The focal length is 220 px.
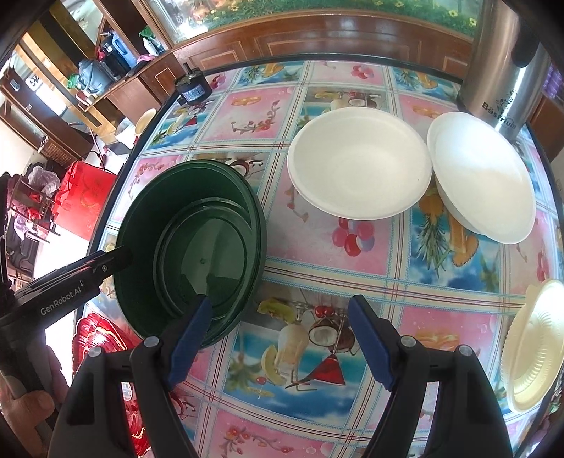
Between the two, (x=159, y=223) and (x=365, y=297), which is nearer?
(x=365, y=297)

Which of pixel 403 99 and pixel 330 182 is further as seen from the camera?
pixel 403 99

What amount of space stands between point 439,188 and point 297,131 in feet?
0.593

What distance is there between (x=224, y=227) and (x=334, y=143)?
0.480ft

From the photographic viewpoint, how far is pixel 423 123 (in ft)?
0.742

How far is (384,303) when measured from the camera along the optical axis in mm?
167

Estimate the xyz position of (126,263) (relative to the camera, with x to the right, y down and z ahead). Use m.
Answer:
(-0.135, 0.028, 0.153)

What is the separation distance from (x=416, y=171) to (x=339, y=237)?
0.095 meters

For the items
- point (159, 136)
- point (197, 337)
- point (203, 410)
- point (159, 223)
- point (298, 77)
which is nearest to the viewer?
point (197, 337)

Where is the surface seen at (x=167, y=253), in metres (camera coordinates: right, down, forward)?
(-0.137, 0.028, 0.234)

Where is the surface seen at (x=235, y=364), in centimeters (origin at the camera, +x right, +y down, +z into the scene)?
(-4.5, 12.8, 17.6)

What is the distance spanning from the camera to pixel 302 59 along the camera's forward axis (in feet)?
1.080

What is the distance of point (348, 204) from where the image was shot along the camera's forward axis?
20.0cm

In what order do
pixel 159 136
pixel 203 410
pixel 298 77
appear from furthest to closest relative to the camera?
pixel 159 136
pixel 298 77
pixel 203 410

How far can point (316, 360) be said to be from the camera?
16.3 cm

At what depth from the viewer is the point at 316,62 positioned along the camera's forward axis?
0.318 metres

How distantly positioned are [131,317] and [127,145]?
6.194 ft

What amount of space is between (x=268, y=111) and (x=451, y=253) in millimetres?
298

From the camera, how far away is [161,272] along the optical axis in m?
0.226

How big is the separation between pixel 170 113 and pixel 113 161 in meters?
2.184

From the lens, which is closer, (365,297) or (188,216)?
(365,297)

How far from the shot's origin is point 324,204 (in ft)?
0.543

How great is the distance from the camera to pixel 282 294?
19.1cm
